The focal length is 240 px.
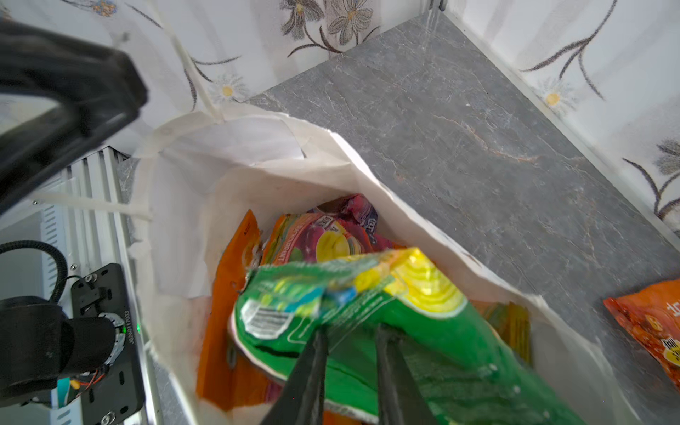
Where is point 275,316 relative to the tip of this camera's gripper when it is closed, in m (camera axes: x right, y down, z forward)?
(-0.028, -0.009, 0.001)

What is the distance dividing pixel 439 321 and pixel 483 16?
59.1cm

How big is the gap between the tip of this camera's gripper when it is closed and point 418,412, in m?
0.04

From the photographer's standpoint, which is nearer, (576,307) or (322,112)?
(576,307)

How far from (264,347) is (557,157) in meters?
0.48

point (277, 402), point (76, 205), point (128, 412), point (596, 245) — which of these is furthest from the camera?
point (76, 205)

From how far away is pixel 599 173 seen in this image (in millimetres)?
371

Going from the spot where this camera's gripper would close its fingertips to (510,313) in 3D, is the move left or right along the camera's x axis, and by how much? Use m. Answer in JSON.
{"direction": "right", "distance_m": 0.094}

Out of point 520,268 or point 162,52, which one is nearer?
point 520,268

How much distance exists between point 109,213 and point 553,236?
0.70 m

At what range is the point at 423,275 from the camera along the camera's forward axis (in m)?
0.09

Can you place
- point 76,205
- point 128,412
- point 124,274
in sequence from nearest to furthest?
point 128,412, point 124,274, point 76,205

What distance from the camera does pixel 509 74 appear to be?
46.2cm

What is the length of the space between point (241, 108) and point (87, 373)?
0.42 meters

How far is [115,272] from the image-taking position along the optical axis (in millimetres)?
364

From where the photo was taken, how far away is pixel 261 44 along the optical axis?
0.45 m

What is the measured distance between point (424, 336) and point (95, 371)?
0.45 metres

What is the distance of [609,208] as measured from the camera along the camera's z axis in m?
0.35

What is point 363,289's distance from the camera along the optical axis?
0.09 m

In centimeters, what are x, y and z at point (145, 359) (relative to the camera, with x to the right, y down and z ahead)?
(-28.1, 20.0, 33.0)

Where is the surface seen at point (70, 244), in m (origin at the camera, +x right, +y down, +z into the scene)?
(-0.455, 0.062, 0.392)

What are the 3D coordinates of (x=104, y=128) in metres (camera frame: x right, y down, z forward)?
(-0.073, -0.021, 0.072)

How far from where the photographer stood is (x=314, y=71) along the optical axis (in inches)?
18.89

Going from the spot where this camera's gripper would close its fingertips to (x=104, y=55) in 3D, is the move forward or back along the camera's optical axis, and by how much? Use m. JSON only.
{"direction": "back", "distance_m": 0.028}

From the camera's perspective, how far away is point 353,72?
0.47m

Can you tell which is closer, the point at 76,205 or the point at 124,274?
the point at 124,274
